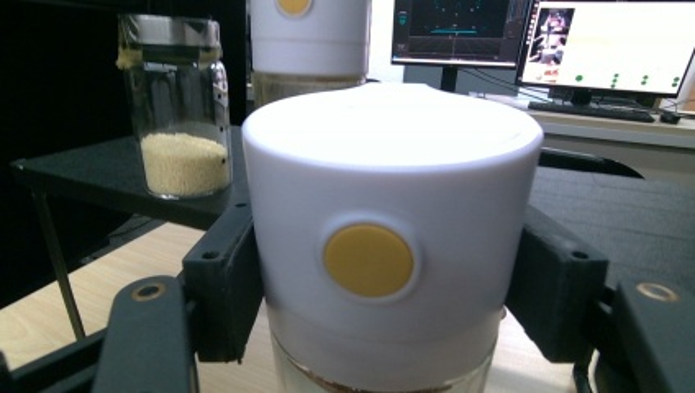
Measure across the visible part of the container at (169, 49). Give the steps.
True size ≈ 5.5 cm
Opposite edges: (130, 108), (226, 101)
Size in the image = sqrt((226 - 130)^2 + (108 - 101)^2) = 96 px
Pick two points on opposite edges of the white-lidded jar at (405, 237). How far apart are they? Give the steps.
True size ≈ 5.2 cm
Opposite edges: (257, 236), (519, 238)
Size in the image = sqrt((519 - 257)^2 + (238 - 236)^2) = 262 px
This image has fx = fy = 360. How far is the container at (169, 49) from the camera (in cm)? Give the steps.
Depth = focal length * true size / size in the image = 360 * 5.5 / 96 = 20.6 cm
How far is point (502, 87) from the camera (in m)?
1.742
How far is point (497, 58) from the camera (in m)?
1.637
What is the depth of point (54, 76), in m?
1.122
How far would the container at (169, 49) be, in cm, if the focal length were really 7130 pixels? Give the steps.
Depth = focal length * true size / size in the image = 7130 * 5.5 / 96 = 408.5 cm
